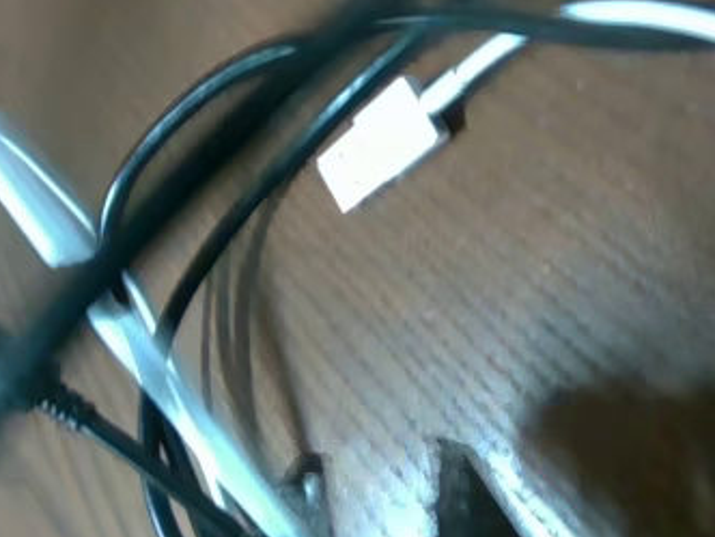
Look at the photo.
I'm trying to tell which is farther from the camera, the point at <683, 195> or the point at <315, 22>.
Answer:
The point at <315, 22>
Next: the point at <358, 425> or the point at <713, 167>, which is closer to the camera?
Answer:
The point at <713, 167>
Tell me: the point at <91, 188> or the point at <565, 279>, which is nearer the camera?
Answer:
The point at <565, 279>
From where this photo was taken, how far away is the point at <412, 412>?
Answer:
5.0 inches
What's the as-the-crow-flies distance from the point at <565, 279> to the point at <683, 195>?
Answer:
0.9 inches
